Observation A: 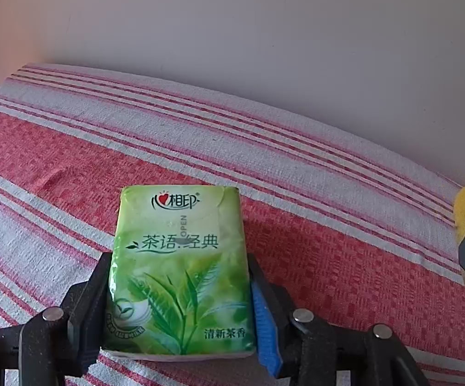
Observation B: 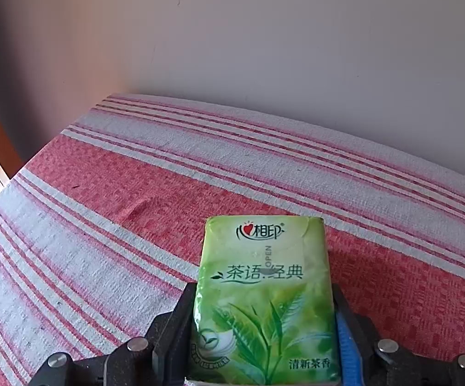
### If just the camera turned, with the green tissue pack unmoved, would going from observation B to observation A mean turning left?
No

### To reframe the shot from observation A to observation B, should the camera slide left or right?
Left

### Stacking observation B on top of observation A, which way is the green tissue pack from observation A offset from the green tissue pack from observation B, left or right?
Left

